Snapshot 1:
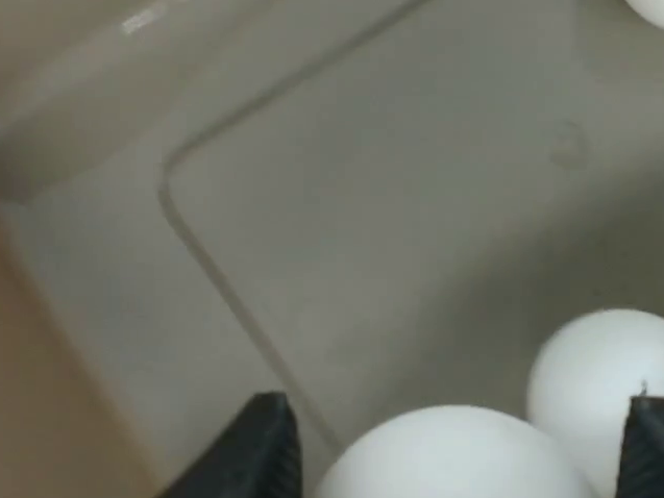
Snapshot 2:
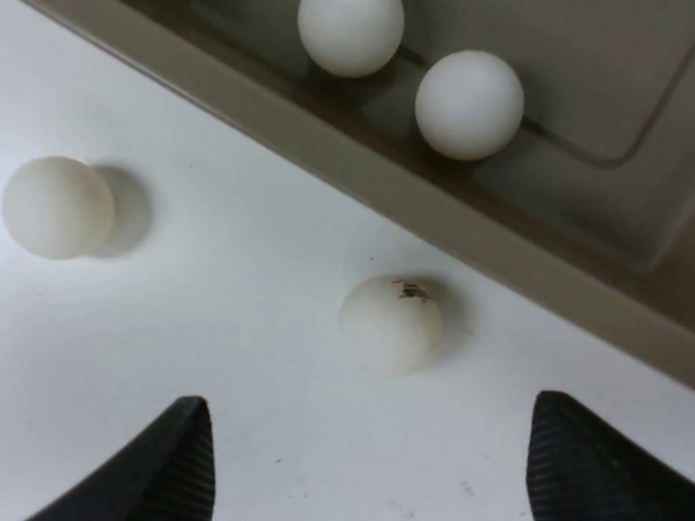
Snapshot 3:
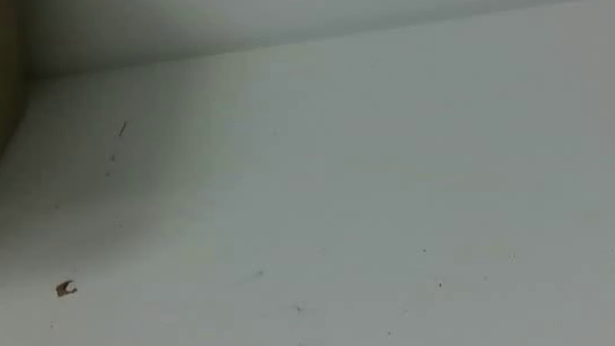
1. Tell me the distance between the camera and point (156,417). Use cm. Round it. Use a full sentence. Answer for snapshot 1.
The camera sees point (156,417) at a depth of 21 centimeters.
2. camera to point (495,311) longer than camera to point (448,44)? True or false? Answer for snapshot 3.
False
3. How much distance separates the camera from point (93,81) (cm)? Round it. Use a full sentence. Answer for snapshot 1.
Judging by eye, point (93,81) is 22 centimeters from the camera.
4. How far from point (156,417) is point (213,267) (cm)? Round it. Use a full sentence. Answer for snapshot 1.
The Euclidean distance from point (213,267) to point (156,417) measures 3 centimeters.
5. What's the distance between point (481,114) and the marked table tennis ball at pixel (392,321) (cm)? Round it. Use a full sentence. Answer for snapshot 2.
Point (481,114) and the marked table tennis ball at pixel (392,321) are 8 centimeters apart.
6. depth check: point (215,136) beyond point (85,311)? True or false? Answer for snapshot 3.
True
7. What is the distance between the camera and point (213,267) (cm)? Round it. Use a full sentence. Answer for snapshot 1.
The distance between the lens and point (213,267) is 22 centimeters.
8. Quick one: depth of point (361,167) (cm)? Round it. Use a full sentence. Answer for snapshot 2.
Looking through the camera, point (361,167) is about 18 centimeters away.
